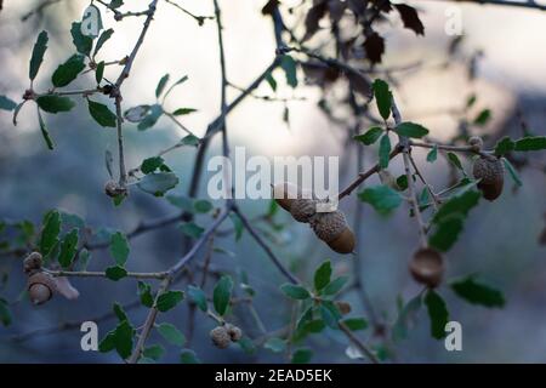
Q: Before I do anything, I need to know how wide the acorn cap @ [427, 267] is.
A: 0.016 metres
Q: Could you tell me how far apart the cluster of acorn @ [314, 218] and the acorn @ [334, 230] really are?
A: 0.011 metres
Q: How much is the width of the acorn @ [334, 230]?
A: 0.014 metres
Q: Ignore everything else; how wide is the brown acorn @ [489, 176]?
A: 0.013 metres
Q: Checking: how far is the acorn cap @ [427, 267] from my camera right now?
A. 1.161 metres
B. 0.683 metres
C. 0.401 metres
D. 0.236 metres
A: C
Q: I'm curious how long the cluster of acorn @ [314, 218] is.
A. 0.017 metres
B. 0.028 metres
C. 0.046 metres
A: C
